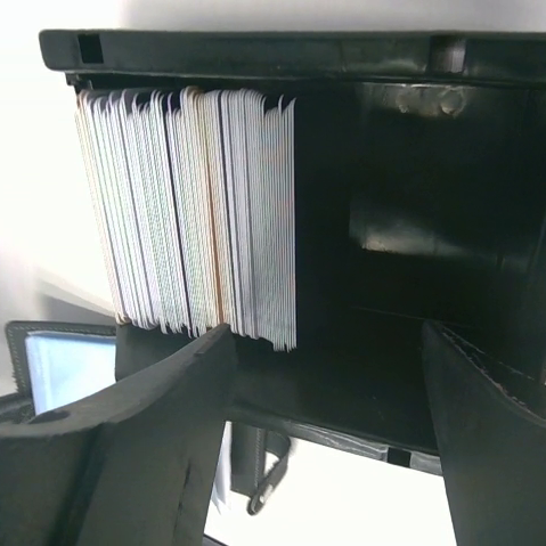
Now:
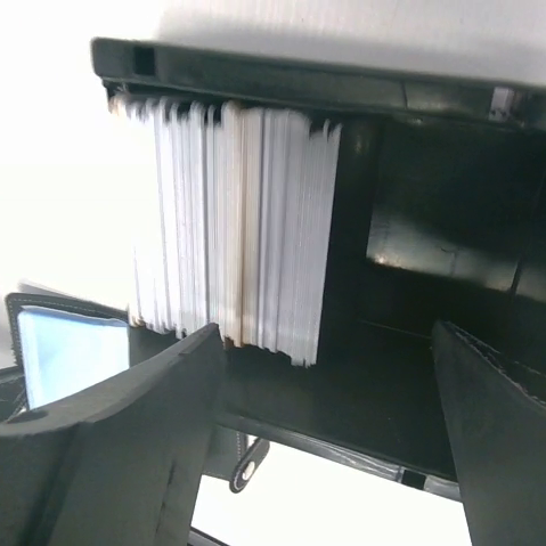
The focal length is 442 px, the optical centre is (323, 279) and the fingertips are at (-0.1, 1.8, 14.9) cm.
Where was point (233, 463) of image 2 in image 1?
[251, 483]
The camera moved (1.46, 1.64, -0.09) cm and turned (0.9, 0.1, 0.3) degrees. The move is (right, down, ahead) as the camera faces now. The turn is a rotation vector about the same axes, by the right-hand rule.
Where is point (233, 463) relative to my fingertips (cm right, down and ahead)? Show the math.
In image 1: (251, 483)
Lens distortion: small
Corrected for the turn = (251, 483) rotated by (-0.9, -0.1, -0.3) degrees = (251, 492)
Disparity in y = 492 - 463 = 29 px
Pixels from centre = 492 - 279 = 213 px
Depth = (focal length * move down - pixels from centre * move ahead) / disparity = (442 * 1.64 - 213 * (-0.09)) / 29 = (724.88 - (-19.17)) / 29 = 744.05 / 29 = 25.7 cm
Right of the camera = (x - centre x) * depth / focal length = (233 - 323) * 25.7 / 442 = -5.2 cm
Down from the camera = (y - centre y) * depth / focal length = (463 - 279) * 25.7 / 442 = 10.7 cm
From the fingertips = (right, down, depth) - fingertips = (-5.2, 10.7, 25.7) - (-0.1, 1.8, 14.9) = (-5.1, 8.9, 10.8) cm
Would the fingertips close on that exact spot? no
